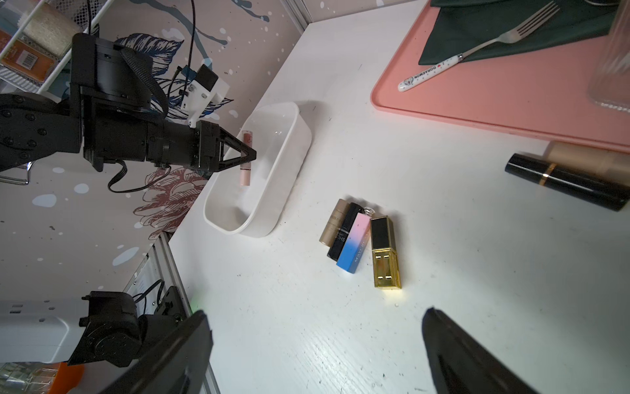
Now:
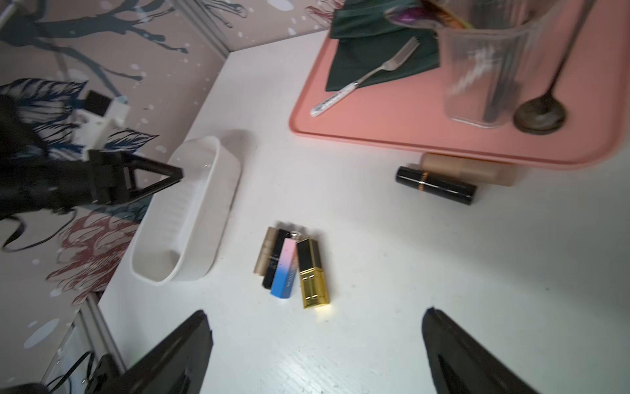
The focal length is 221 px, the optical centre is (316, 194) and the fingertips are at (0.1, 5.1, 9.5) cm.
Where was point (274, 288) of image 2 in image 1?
[341, 260]
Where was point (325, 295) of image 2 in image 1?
[397, 278]
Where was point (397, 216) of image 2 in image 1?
[502, 210]
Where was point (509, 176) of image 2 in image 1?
out of view
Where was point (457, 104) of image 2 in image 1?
[612, 85]
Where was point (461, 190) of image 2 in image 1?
[608, 191]
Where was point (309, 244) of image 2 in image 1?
[386, 223]
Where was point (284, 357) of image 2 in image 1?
[343, 330]
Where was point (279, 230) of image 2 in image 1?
[350, 203]
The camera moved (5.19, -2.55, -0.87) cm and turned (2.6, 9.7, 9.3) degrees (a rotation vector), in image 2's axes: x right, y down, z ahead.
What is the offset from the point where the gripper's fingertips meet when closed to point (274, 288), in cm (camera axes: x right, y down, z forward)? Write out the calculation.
In image 1: (341, 260)
Lens distortion: small
With the camera's turn undone = (341, 260) rotated by (-2.6, -9.7, -9.3) degrees = (315, 268)
Parallax in x = 315 - 274 = 41 px
Pixels from centre = 315 - 316 = -1 px
Depth = (focal length · move right - pixels from centre · move ahead) / parallax = (221 · 5.19 - (-1) · (-0.87)) / 41 = (1146.99 - 0.87) / 41 = 1146.12 / 41 = 28.0 cm
Right of the camera ≈ -5.3 cm
Down from the camera ≈ 11.0 cm
Offset = (right, down, depth) - fingertips = (-5.3, 11.0, 28.0) - (0.1, 5.1, 9.5) = (-5.4, 5.9, 18.5) cm
Between the fingers? no
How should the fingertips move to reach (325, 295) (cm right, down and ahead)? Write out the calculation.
In image 1: (397, 278)
Lens distortion: small
With the camera's turn undone = (397, 278) rotated by (-2.6, -9.7, -9.3) degrees = (370, 274)
Parallax in x = 370 - 325 = 45 px
Pixels from centre = 370 - 316 = 54 px
Depth = (focal length · move right - pixels from centre · move ahead) / parallax = (221 · 5.19 - 54 · (-0.87)) / 45 = (1146.99 - (-46.98)) / 45 = 1193.97 / 45 = 26.5 cm
Right of the camera ≈ 1.1 cm
Down from the camera ≈ 11.2 cm
Offset = (right, down, depth) - fingertips = (1.1, 11.2, 26.5) - (0.1, 5.1, 9.5) = (1.0, 6.1, 17.0) cm
Between the fingers? no
